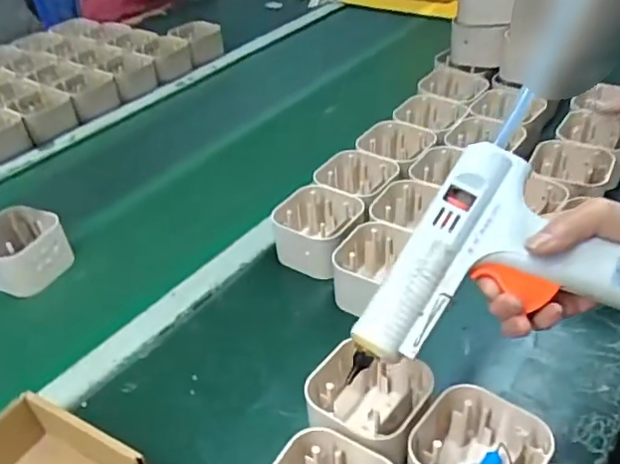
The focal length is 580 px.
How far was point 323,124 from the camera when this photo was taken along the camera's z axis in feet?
3.38

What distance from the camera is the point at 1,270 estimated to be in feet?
2.07

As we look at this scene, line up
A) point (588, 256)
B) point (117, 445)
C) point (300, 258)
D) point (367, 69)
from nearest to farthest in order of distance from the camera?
1. point (588, 256)
2. point (117, 445)
3. point (300, 258)
4. point (367, 69)

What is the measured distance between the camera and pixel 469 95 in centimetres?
84.0

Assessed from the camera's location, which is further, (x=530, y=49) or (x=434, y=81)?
(x=530, y=49)

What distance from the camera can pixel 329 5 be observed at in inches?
52.23

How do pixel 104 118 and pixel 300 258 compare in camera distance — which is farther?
pixel 104 118

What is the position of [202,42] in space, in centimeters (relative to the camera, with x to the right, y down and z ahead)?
(-20.6, -35.9, 114.6)

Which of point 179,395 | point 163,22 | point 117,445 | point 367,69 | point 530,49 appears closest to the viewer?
point 117,445

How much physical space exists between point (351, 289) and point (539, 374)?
0.627 feet

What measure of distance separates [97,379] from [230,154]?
0.48 metres

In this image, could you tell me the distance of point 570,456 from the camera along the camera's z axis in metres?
0.45

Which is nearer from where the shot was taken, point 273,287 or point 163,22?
point 273,287

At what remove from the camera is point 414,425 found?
0.42 m

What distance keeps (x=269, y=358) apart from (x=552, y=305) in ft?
0.93

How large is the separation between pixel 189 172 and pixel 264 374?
44.0 centimetres

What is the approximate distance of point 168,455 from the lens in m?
0.47

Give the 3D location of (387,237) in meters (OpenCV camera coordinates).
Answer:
(0.082, 0.008, 0.611)

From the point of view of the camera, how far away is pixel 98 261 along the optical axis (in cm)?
70.8

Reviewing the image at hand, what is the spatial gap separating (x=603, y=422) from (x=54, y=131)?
87.8cm

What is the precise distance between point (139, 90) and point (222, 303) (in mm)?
621

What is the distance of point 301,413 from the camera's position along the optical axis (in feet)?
1.65

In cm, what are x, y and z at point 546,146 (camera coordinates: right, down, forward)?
(28.0, -9.9, 69.9)
